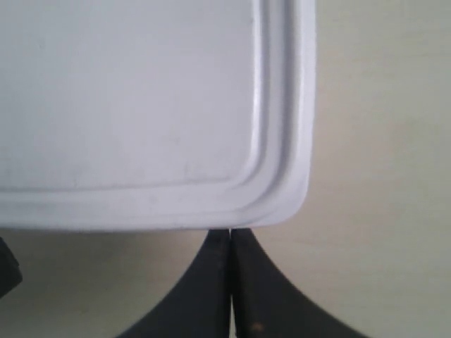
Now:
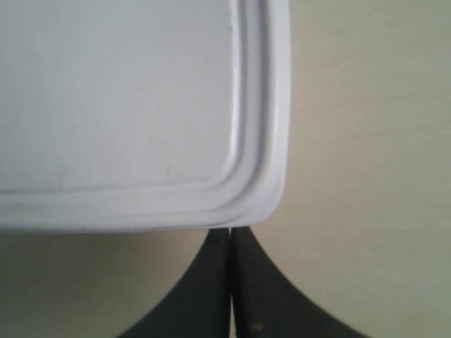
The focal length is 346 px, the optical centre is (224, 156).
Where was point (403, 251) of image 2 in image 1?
[401, 67]
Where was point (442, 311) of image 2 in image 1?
[443, 124]
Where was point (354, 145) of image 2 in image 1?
out of view
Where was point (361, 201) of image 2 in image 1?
[358, 21]
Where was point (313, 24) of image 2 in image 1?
out of view
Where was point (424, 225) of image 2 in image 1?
[423, 36]
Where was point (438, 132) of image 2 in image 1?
out of view
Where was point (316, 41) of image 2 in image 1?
out of view
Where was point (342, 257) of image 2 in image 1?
[338, 82]
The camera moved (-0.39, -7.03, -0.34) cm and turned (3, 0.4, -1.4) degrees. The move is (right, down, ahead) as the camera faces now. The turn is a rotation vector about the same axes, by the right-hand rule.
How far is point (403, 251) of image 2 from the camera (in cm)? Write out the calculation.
Match in image 1: (401, 67)
Lens distortion: small
With the camera's turn undone = (401, 67) rotated by (-3, -0.4, 1.4) degrees = (398, 91)
Parallax in y = 91 - 251 = -160 px
Pixels from centre = 91 - 156 = -65 px
Depth = (focal length * move down - pixels from centre * move ahead) / parallax = (346 * (-7.03) - (-65) * (-0.34)) / (-160) = (-2432.38 - 22.1) / (-160) = -2454.48 / (-160) = 15.3 cm
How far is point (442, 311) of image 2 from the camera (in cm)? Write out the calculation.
Match in image 1: (443, 124)
Lens distortion: small
With the camera's turn undone = (443, 124) rotated by (-3, -0.4, 1.4) degrees = (439, 148)
Parallax in y = 148 - 311 = -163 px
Pixels from centre = 148 - 156 = -8 px
Depth = (focal length * move down - pixels from centre * move ahead) / parallax = (346 * (-7.03) - (-8) * (-0.34)) / (-163) = (-2432.38 - 2.72) / (-163) = -2435.1 / (-163) = 14.9 cm
